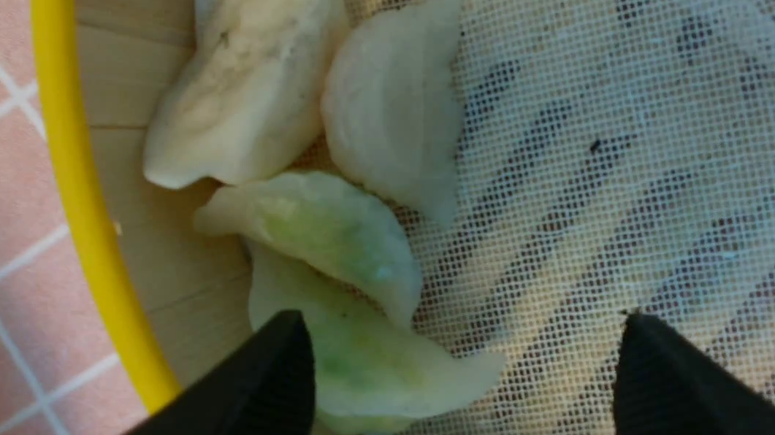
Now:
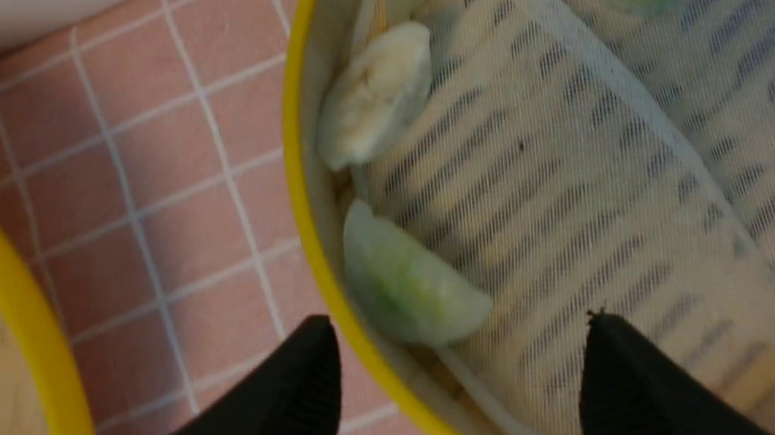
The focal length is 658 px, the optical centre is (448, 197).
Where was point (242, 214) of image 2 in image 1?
hidden
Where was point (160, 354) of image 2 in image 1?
out of view
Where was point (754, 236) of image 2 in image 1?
out of view
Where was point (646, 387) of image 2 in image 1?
on the gripper
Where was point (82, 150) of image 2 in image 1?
out of view
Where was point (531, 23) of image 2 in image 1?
out of view
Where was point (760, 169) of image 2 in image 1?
out of view
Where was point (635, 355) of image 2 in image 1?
on the gripper
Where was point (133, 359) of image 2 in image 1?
out of view
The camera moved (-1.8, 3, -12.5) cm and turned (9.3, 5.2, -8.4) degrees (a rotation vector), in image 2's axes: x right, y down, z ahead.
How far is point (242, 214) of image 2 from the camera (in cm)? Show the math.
Same point in image 1: hidden, so can't triangulate
Depth ≈ 29.4 cm
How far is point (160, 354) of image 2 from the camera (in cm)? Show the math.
Same point in image 1: out of view, so can't triangulate
Depth ≈ 29.1 cm
